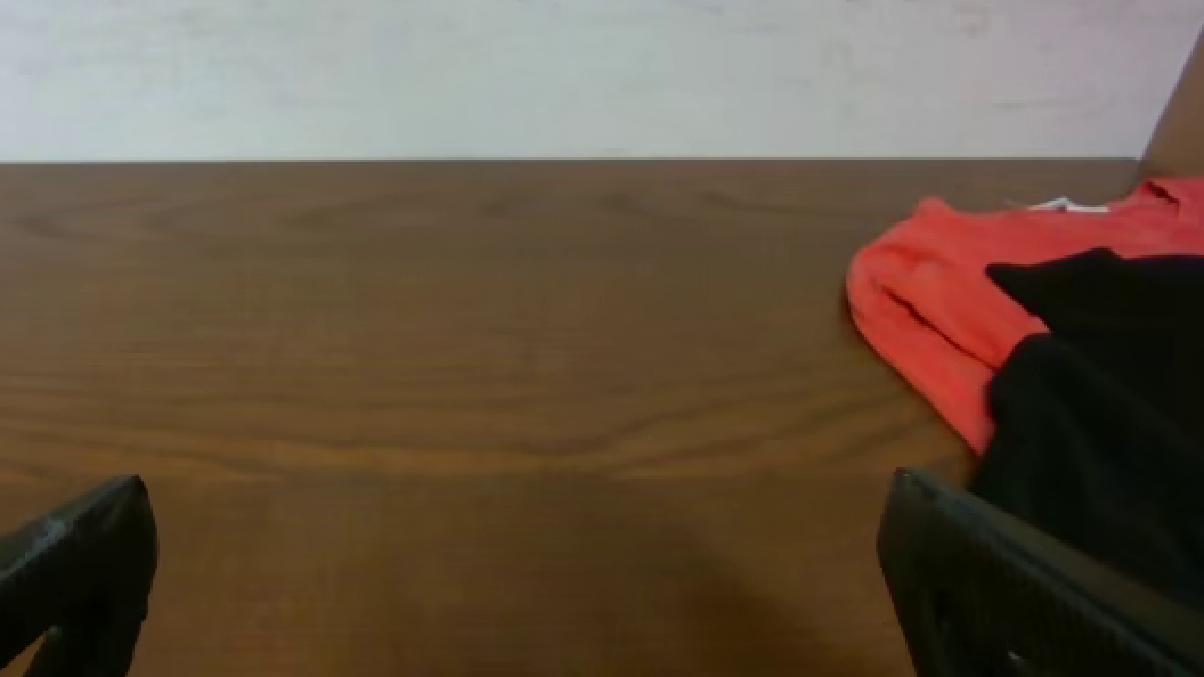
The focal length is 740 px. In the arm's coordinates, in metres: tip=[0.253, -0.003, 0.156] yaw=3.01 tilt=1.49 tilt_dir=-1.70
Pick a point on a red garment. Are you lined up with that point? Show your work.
Red garment: pixel (940, 322)
Going straight down, the gripper lands: below the picture
Gap right in the picture ≈ 0.232 m
Gap up in the picture ≈ 0.273 m
Picture right, in the arm's axes = (cos(yaw), sin(yaw)) = (cos(3.01), sin(3.01)) = (-0.991, 0.131)
Picture up, in the arm's axes = (-sin(yaw), cos(yaw)) = (-0.131, -0.991)
Move = gap right × picture right + gap up × picture up = 0.232 × (-0.991, 0.131) + 0.273 × (-0.131, -0.991) = (-0.266, -0.240) m
Goal = tip + move = (0.253, -0.003) + (-0.266, -0.240) = (-0.013, -0.243) m
Distance to move = √((-0.266)² + (-0.240)²) = 0.358 m
Lined up (within 0.02 m)? 0.358 ≥ 0.02, so no
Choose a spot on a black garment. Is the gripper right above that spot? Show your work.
Black garment: pixel (1113, 463)
Going straight down, the gripper lands: below the picture
Gap right in the picture ≈ 0.253 m
Gap up in the picture ≈ 0.165 m
Picture right, in the arm's axes = (cos(yaw), sin(yaw)) = (cos(3.01), sin(3.01)) = (-0.991, 0.131)
Picture up, in the arm's axes = (-sin(yaw), cos(yaw)) = (-0.131, -0.991)
Move = gap right × picture right + gap up × picture up = 0.253 × (-0.991, 0.131) + 0.165 × (-0.131, -0.991) = (-0.272, -0.130) m
Goal = tip + move = (0.253, -0.003) + (-0.272, -0.130) = (-0.019, -0.133) m
Distance to move = √((-0.272)² + (-0.130)²) = 0.301 m
Lined up (within 0.02 m)? 0.301 ≥ 0.02, so no
